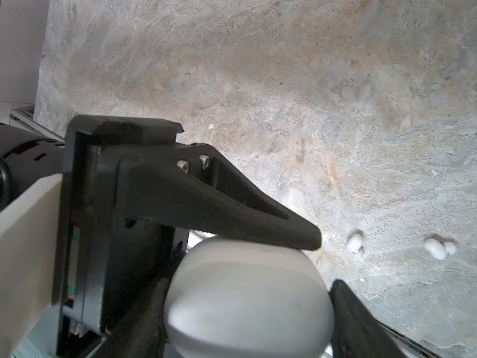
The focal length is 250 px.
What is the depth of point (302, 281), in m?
0.086
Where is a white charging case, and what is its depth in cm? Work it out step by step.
Pixel: (248, 312)
Edges: (165, 297), (330, 297)
Apparent size = 330 - 165 = 165 px
Real size ≈ 5.6 cm
Depth = focal length * real size / apparent size = 250 * 5.6 / 165 = 8.5 cm
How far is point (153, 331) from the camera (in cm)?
8.0
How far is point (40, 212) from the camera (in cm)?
8.7
